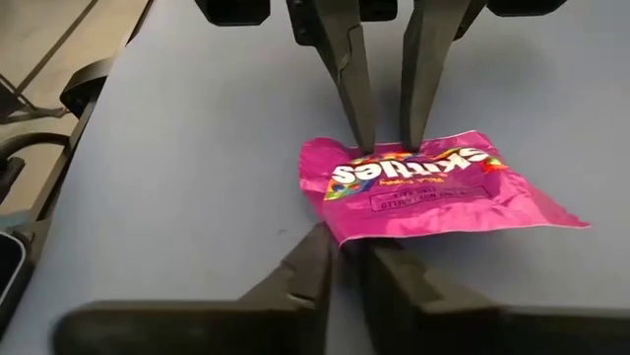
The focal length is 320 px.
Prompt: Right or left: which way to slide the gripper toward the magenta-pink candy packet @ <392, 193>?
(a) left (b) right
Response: (b) right

